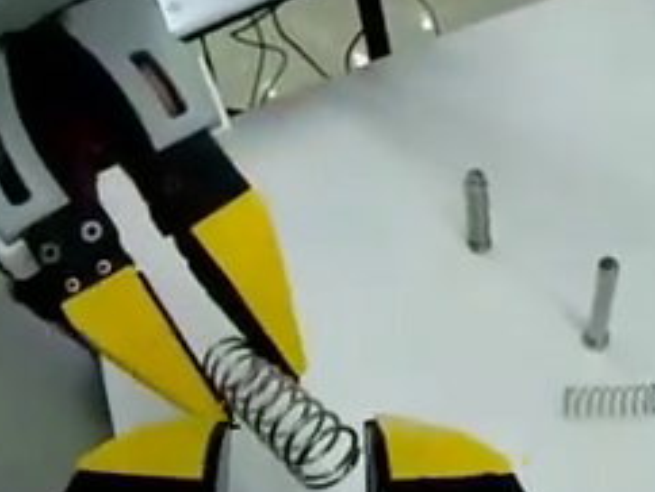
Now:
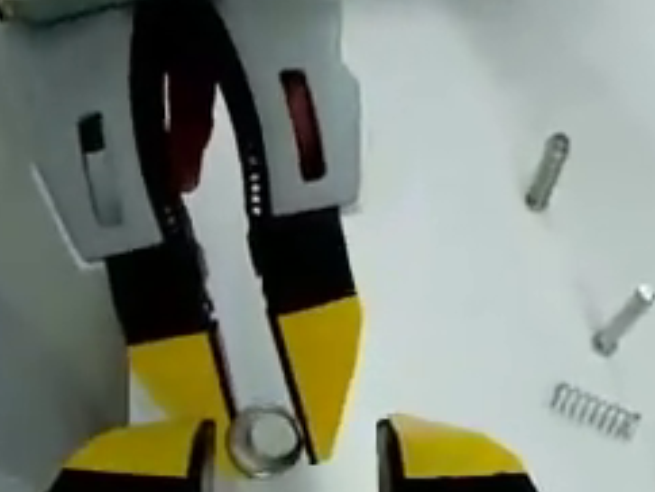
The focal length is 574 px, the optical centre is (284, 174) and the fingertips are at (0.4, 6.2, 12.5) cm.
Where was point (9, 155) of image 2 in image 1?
out of view
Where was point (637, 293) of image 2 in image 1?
[601, 263]
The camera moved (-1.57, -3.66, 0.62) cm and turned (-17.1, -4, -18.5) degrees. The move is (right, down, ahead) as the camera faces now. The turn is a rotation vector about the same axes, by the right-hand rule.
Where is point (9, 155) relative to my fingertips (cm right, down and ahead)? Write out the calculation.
In image 1: out of view, so can't triangulate
Depth by eye ~ 29.6 cm
Right of the camera ~ -15.4 cm
Down from the camera ~ -1.1 cm
From the fingertips = (right, down, depth) - fingertips = (-15.4, -1.1, 29.6) - (0.4, 6.2, 12.5) = (-15.8, -7.3, 17.1) cm
Between the fingers? no
